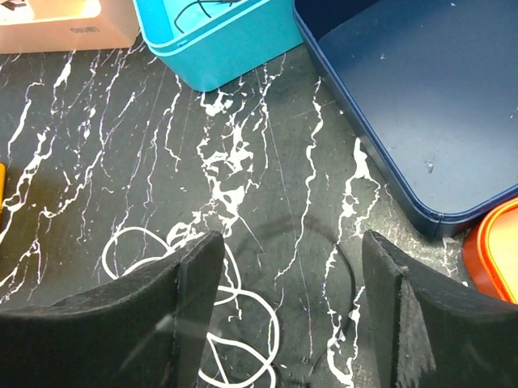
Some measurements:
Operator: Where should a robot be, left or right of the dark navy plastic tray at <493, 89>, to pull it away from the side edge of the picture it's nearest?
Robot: left
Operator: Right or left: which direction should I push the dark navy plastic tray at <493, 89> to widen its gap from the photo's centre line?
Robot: right
